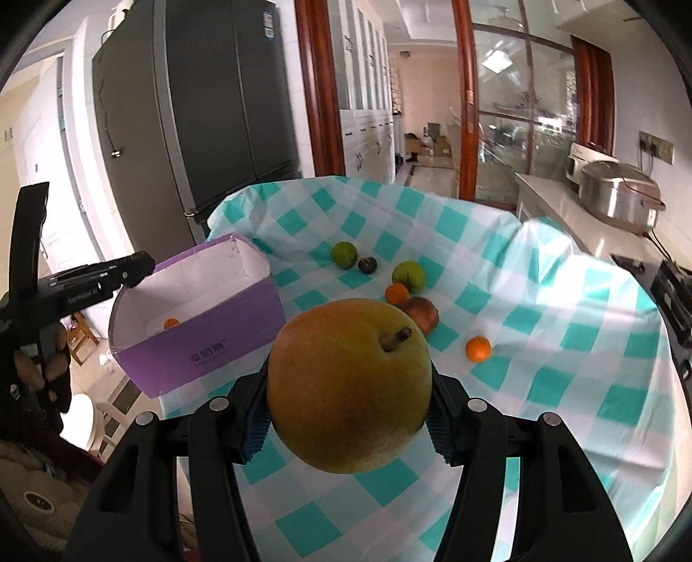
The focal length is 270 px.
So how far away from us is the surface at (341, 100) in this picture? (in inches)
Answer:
approx. 53.7 in
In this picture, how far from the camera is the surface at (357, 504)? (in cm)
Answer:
approx. 22.6 cm
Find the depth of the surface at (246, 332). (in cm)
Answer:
approx. 39.8 cm
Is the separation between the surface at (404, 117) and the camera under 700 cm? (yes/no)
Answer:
yes
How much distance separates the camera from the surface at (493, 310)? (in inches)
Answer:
approx. 16.8 in
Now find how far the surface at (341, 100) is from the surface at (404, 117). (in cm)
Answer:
approx. 400.0 cm
